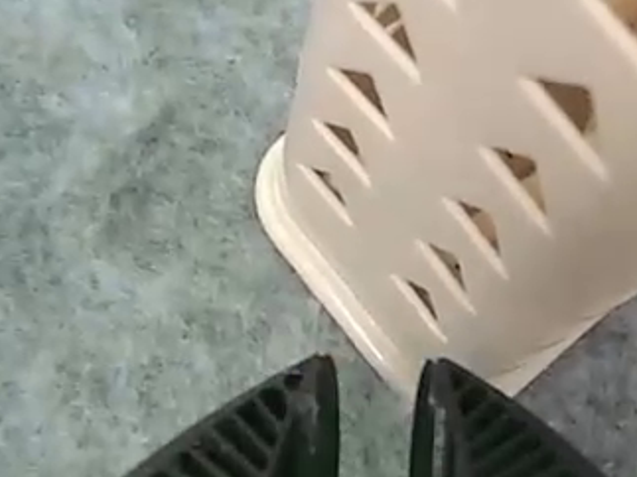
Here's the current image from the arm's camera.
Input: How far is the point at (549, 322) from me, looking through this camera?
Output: Approx. 5.0 inches
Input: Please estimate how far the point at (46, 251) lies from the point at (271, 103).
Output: Approx. 2.1 inches
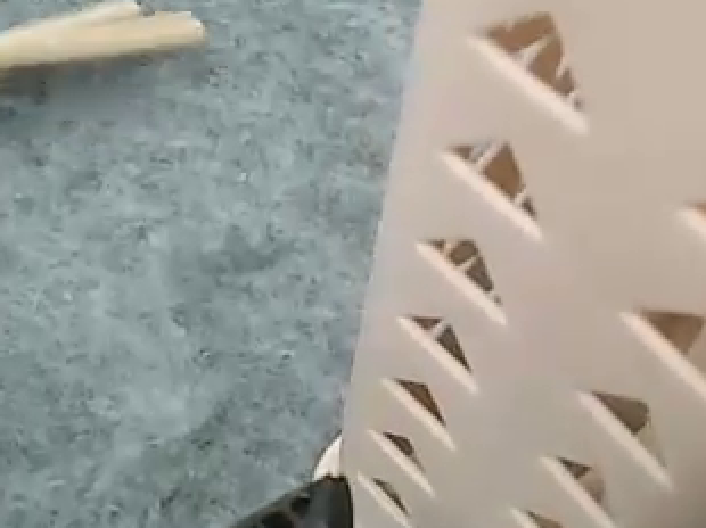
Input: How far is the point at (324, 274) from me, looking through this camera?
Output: Approx. 8.6 inches
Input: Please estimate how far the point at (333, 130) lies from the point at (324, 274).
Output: Approx. 1.7 inches
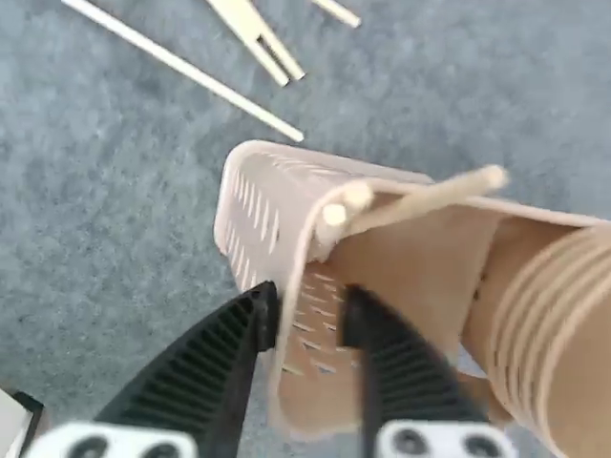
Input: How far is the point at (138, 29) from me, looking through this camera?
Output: Approx. 9.1 inches
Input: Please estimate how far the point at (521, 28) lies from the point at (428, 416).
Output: Approx. 12.4 inches
